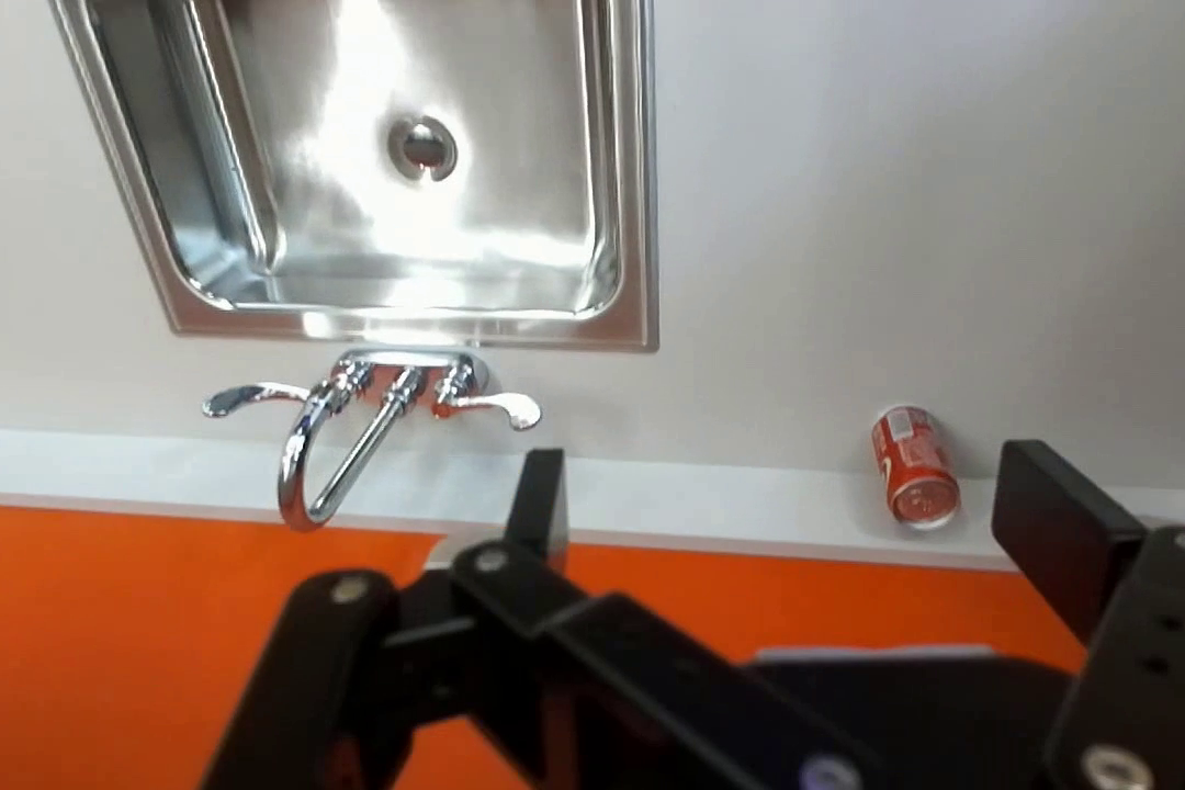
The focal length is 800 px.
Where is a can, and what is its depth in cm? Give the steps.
Position in the image: (923, 489)
Edges: (900, 406), (931, 529)
Apparent size = √((931 - 900)² + (529 - 406)²) = 127 px
True size ≈ 11.5 cm
Depth = focal length × true size / apparent size = 800 × 11.5 / 127 = 72.4 cm
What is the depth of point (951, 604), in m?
0.667
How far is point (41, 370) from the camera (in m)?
0.842
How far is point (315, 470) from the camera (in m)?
0.790
